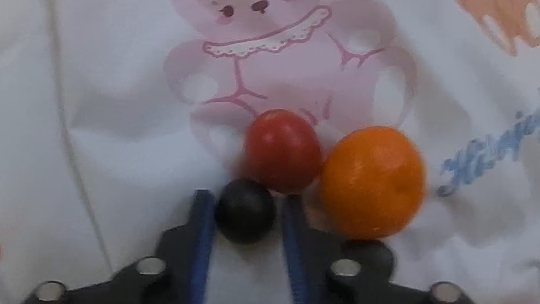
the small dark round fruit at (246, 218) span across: 23mm
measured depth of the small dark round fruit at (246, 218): 119mm
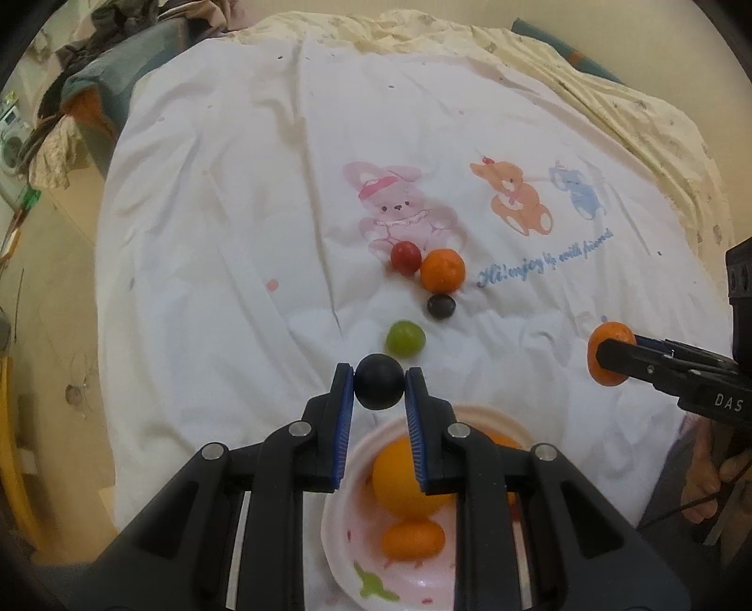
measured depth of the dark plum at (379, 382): 119mm
